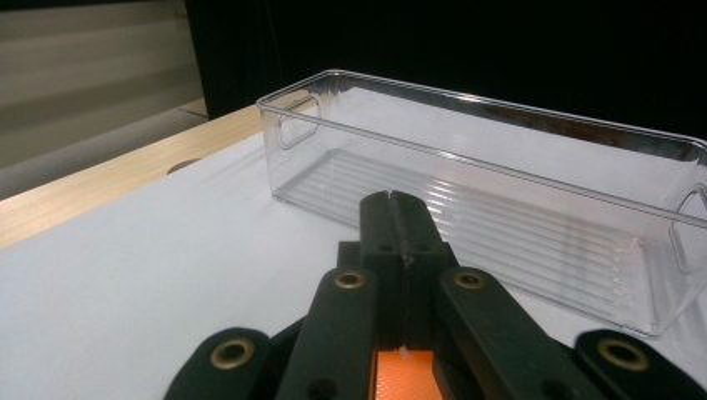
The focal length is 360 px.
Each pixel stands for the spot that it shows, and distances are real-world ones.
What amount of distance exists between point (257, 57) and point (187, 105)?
0.506 metres

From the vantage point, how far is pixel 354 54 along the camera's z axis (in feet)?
3.407

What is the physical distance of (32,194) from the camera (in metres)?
0.295

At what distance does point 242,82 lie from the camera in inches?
51.19

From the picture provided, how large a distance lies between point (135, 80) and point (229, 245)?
1.419 meters

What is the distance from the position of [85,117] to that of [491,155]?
4.686ft

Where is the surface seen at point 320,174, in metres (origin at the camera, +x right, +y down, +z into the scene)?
(-0.022, -0.017, 0.237)

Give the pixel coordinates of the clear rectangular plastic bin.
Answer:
[499,207]

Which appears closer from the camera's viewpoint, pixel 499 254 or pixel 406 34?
pixel 499 254

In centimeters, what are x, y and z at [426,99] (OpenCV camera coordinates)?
(5.4, -7.6, 27.2)

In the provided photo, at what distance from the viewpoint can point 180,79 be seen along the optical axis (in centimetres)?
150.4

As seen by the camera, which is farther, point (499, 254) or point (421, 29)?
point (421, 29)

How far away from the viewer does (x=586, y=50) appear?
26.04 inches

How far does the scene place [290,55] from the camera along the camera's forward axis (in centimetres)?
122.8

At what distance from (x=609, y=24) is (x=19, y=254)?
831mm

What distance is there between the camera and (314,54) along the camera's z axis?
3.761 ft

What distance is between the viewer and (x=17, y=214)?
0.900ft

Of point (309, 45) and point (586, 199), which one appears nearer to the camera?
point (586, 199)

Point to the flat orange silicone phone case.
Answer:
(406, 374)
